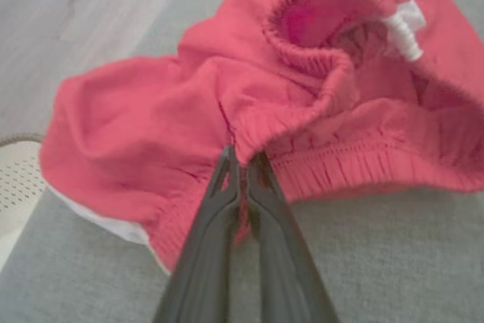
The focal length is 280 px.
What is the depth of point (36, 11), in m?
0.784
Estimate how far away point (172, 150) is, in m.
0.115
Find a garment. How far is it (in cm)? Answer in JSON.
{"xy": [332, 75], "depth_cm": 11.0}
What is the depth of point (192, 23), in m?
0.207
